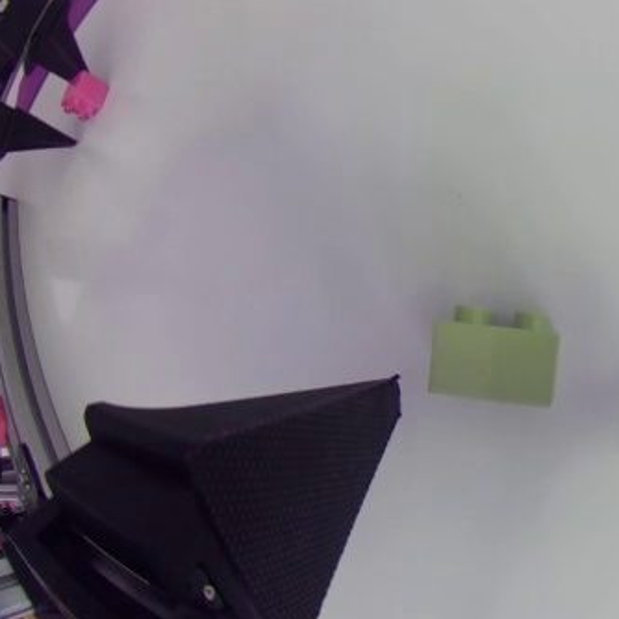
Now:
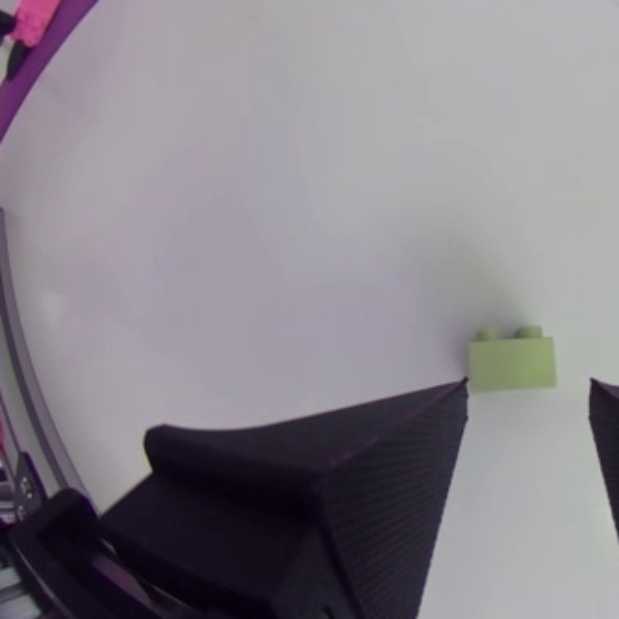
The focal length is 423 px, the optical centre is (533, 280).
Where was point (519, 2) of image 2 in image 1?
out of view
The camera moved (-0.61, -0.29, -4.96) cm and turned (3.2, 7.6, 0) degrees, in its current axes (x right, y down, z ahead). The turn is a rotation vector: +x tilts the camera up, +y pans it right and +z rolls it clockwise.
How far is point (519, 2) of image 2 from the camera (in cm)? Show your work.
Match in image 1: out of view, so can't triangulate
Estimated depth ≈ 21.7 cm
